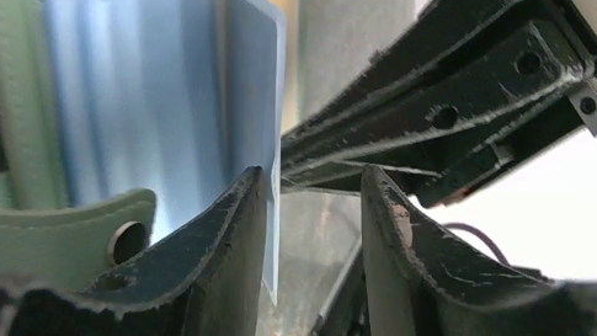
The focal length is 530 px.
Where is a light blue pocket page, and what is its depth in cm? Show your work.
Location: (155, 52)
Edge pixels: (61, 131), (279, 136)
Size in the image = √((279 - 61)² + (136 - 131)²) = 218 px
Real size ≈ 5.6 cm
Depth = focal length · real size / size in the image = 530 · 5.6 / 218 = 13.6 cm
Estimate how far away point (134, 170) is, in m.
0.14
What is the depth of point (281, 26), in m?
0.14
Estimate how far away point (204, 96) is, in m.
0.17
